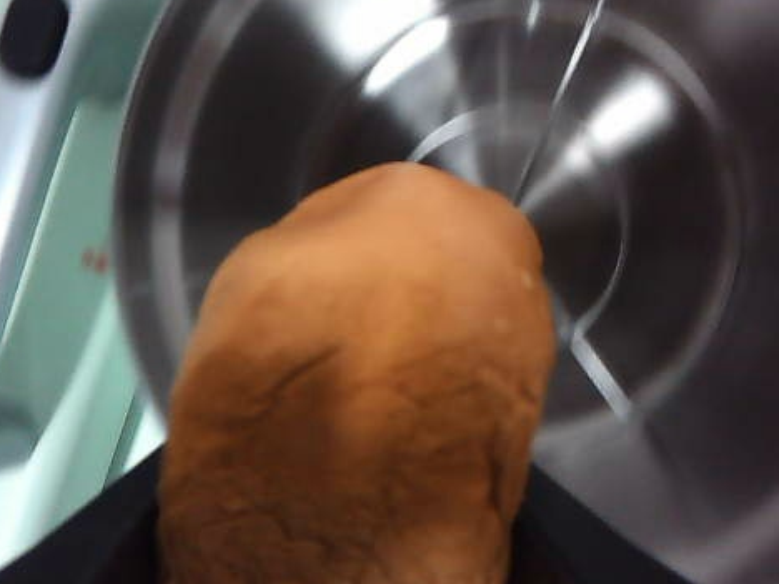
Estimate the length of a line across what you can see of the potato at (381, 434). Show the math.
Real size: about 4.3 cm
Edge pixels: (170, 404), (529, 455)
Size in pixels = sqrt((529 - 170)^2 + (455 - 404)^2) = 363 px
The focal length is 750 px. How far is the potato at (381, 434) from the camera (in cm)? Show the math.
Depth = focal length * real size / size in pixels = 750 * 4.3 / 363 = 8.9 cm
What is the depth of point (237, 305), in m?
0.090
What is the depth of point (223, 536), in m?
0.086
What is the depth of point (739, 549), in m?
0.143
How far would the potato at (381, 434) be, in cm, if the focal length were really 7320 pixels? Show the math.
Depth = focal length * real size / size in pixels = 7320 * 4.3 / 363 = 86.7 cm
